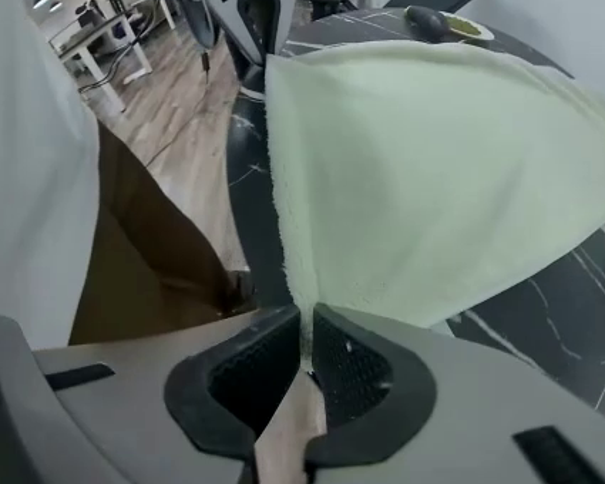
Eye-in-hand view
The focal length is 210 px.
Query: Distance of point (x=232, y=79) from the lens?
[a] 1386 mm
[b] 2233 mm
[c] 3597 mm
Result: [a] 1386 mm
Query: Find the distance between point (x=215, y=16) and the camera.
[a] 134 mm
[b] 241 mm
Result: [a] 134 mm
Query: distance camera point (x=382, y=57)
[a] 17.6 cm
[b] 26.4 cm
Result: [a] 17.6 cm
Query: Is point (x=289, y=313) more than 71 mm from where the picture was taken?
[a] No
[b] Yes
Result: [b] Yes
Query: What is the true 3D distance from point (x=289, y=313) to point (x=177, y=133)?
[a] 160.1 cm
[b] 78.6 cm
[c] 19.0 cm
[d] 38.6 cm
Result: [a] 160.1 cm
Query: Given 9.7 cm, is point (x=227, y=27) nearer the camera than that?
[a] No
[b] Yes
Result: [a] No
